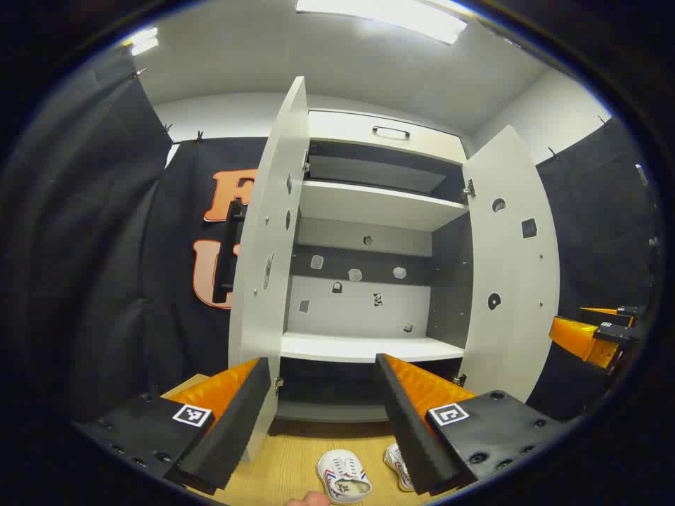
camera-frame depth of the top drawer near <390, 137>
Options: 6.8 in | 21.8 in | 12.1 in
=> 21.8 in
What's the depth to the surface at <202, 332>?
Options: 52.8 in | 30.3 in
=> 30.3 in
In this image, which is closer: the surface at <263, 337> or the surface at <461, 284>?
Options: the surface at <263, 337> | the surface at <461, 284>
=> the surface at <263, 337>
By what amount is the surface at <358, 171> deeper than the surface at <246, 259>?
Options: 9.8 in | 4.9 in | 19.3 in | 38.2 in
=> 19.3 in
